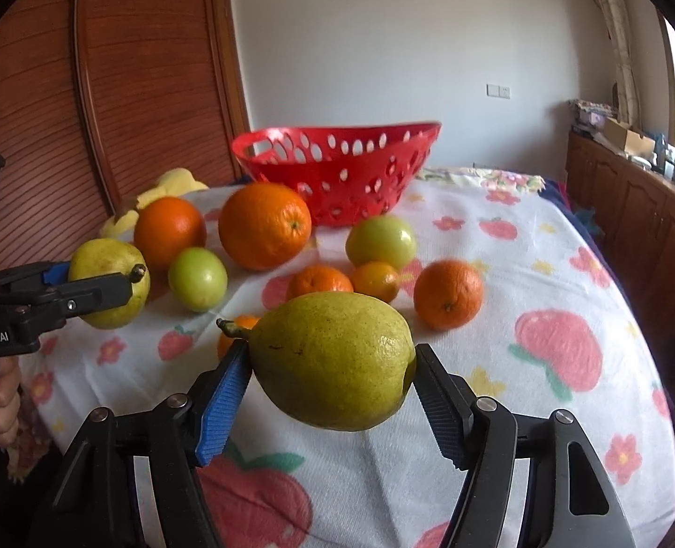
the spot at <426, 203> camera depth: 34.7 cm
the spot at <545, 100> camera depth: 133.6 cm
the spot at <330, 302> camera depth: 10.5 cm
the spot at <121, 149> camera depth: 68.6 cm
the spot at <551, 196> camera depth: 97.8 cm
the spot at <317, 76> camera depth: 178.4 cm
